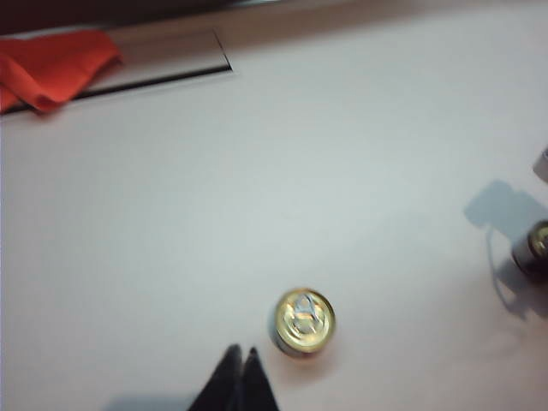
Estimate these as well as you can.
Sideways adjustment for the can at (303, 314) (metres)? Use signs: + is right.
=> 0.025
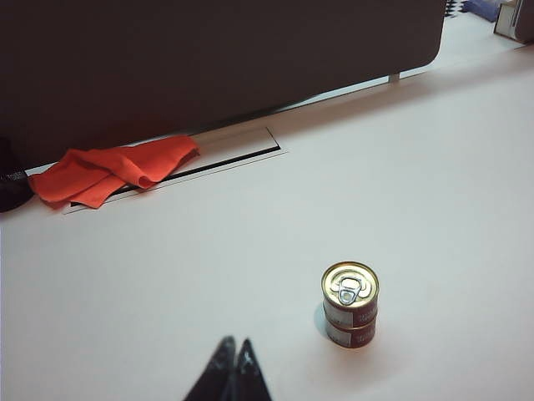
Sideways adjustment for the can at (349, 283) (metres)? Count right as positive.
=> 0.080
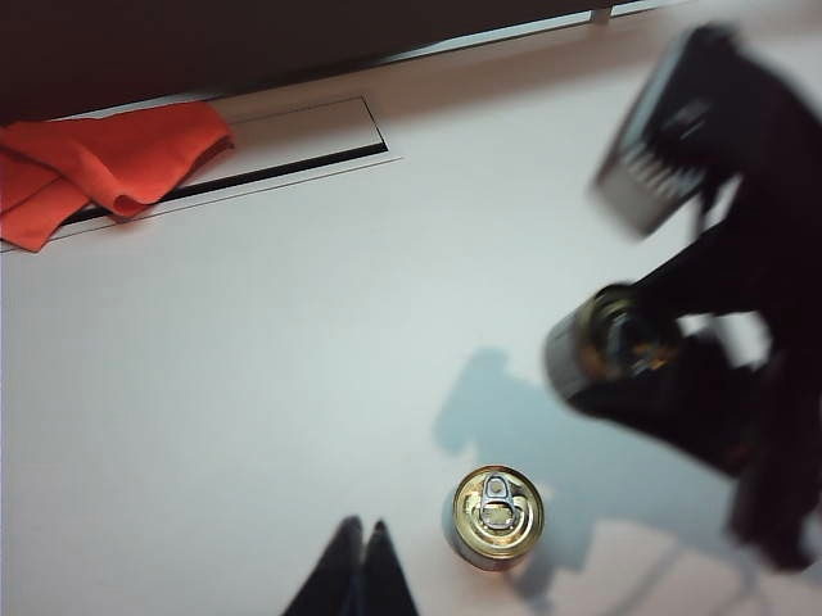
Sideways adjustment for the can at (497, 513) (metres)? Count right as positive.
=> 0.048
